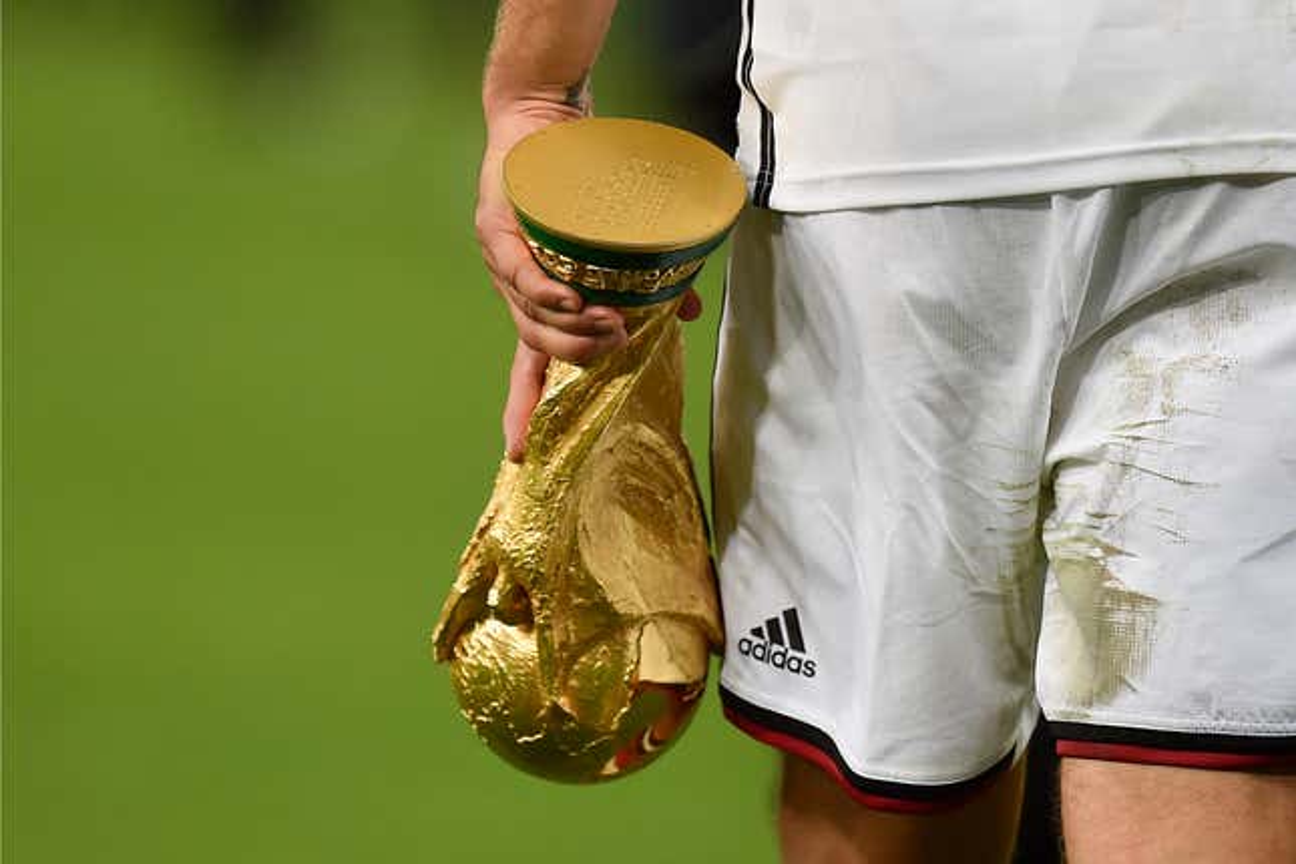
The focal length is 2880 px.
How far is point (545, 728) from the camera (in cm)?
160.5
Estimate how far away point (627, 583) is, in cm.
160.9
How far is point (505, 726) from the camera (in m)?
1.62
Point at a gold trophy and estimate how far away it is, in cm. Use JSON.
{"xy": [601, 475], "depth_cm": 160.7}
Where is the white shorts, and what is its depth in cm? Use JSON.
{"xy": [1009, 485], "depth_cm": 150.4}
